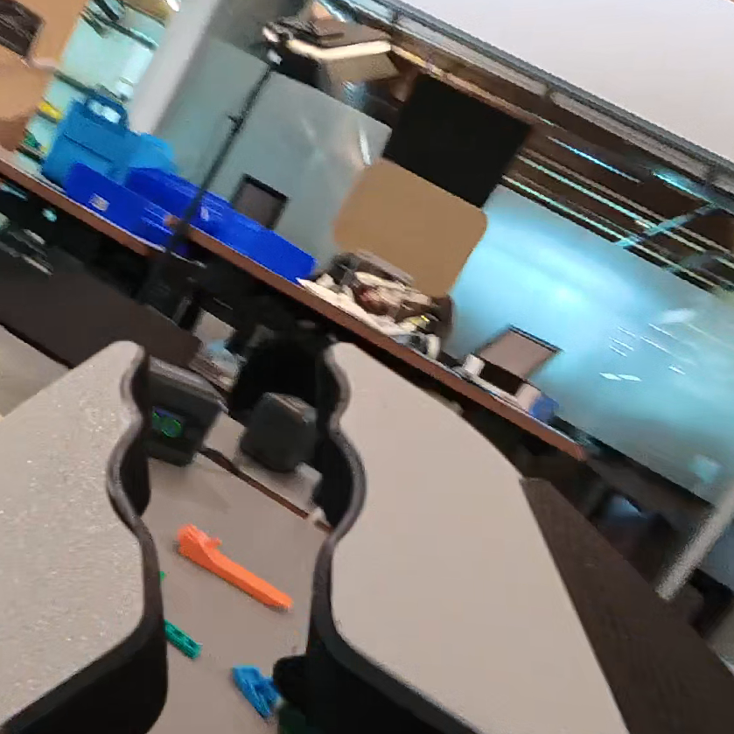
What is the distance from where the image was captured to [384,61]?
1.887 metres

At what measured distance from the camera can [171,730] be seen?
0.237 m

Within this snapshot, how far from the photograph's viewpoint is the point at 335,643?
0.071 metres

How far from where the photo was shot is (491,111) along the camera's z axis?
5.444 feet

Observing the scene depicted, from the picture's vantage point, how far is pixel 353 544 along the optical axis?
8.4 cm

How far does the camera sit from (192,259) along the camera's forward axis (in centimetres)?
197.2

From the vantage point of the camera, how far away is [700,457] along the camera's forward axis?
4.106 metres

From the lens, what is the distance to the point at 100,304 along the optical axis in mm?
684
